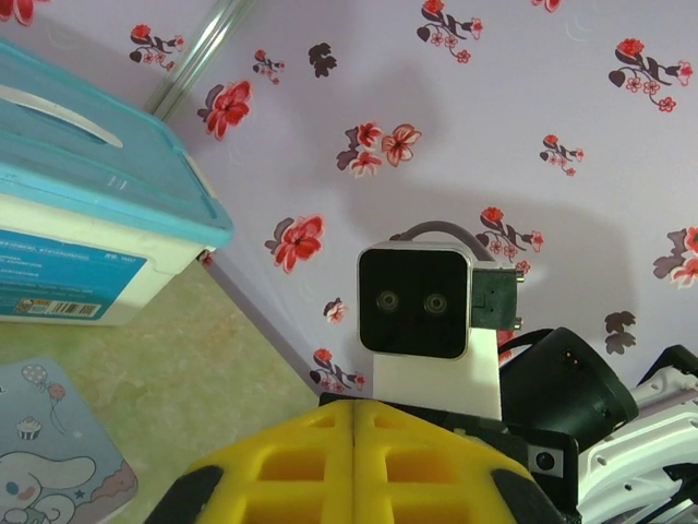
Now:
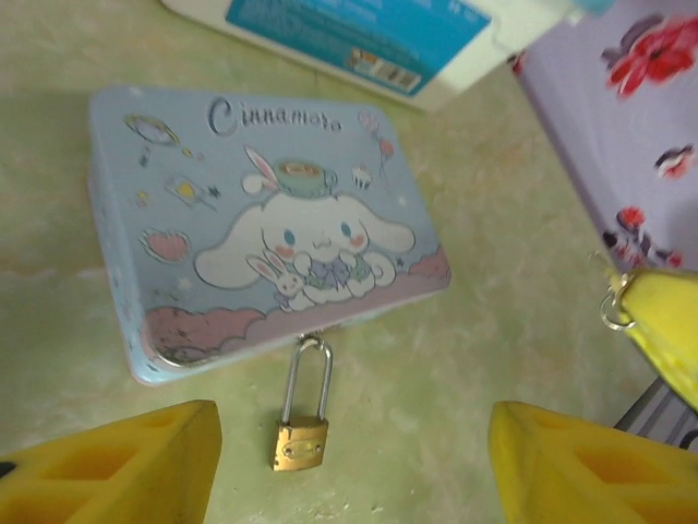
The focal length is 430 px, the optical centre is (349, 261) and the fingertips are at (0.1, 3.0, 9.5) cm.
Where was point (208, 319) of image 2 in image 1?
out of view
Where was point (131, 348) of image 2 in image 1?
out of view
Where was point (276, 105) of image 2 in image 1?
out of view
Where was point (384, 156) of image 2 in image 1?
[55, 400]
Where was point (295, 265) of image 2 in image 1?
out of view
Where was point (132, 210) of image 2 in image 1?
out of view
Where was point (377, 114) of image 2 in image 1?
[45, 363]
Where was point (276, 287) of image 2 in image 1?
out of view
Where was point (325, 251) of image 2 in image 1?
out of view
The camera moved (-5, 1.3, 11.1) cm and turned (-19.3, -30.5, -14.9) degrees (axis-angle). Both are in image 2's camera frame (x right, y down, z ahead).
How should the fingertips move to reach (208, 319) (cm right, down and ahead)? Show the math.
Same point in image 1: out of view, so can't triangulate
Depth by eye ≈ 17.4 cm
Right of the camera = (x − centre x) × depth / focal length = (208 − 349) × 17.4 / 430 = -5.7 cm
Down from the camera = (y − centre y) × depth / focal length = (319 − 261) × 17.4 / 430 = 2.3 cm
Offset = (right, down, depth) − fingertips = (-5.7, 2.3, 17.4) − (0.1, 3.0, 9.5) = (-5.8, -0.7, 7.9) cm
Would closing now pinch that exact spot? no
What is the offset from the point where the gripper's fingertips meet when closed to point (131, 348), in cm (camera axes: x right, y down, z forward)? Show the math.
Same point in image 1: out of view, so can't triangulate
Depth by eye ≈ 20.6 cm
Right of the camera = (x − centre x) × depth / focal length = (131 − 349) × 20.6 / 430 = -10.4 cm
Down from the camera = (y − centre y) × depth / focal length = (348 − 261) × 20.6 / 430 = 4.2 cm
Offset = (right, down, depth) − fingertips = (-10.4, 4.2, 20.6) − (0.1, 3.0, 9.5) = (-10.5, 1.2, 11.1) cm
Would closing now pinch that exact spot? no
